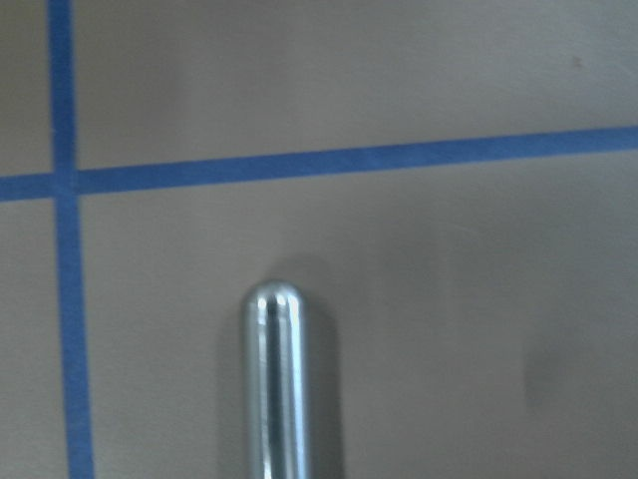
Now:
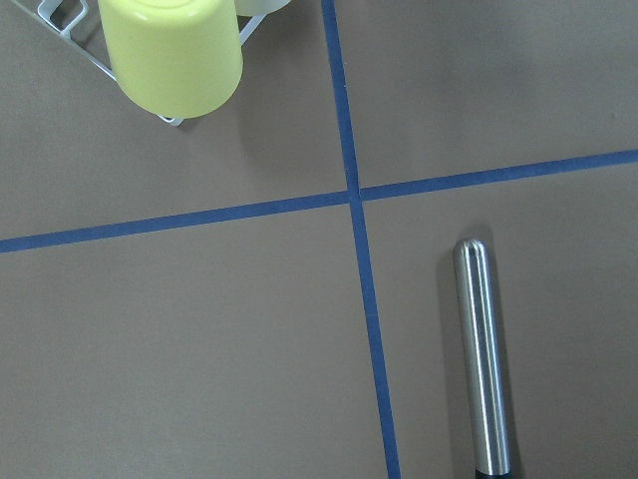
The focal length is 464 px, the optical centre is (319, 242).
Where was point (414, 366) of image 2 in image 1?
out of view
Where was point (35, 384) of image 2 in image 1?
out of view
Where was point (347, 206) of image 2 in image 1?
[48, 203]
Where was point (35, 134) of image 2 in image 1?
out of view
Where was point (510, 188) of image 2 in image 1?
[374, 187]
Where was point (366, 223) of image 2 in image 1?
[83, 238]
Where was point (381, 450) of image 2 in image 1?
out of view
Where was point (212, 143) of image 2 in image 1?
out of view
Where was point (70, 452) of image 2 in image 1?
out of view
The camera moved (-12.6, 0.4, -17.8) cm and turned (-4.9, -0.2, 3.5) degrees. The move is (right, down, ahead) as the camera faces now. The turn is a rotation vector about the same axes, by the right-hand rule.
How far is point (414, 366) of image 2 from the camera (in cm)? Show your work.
Same point in image 1: out of view, so can't triangulate
Depth ≈ 35.9 cm
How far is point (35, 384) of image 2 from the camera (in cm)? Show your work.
Same point in image 1: out of view, so can't triangulate
Depth ≈ 36.0 cm
